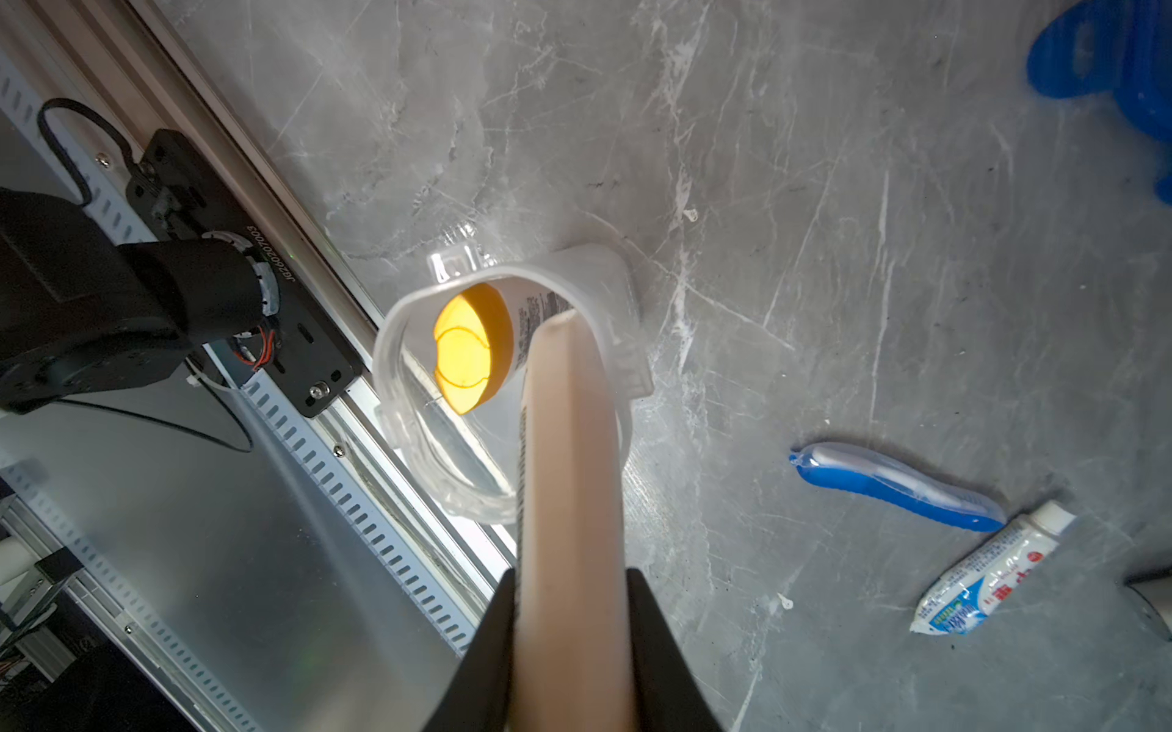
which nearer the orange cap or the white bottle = The white bottle.
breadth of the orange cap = 1.0 inches.
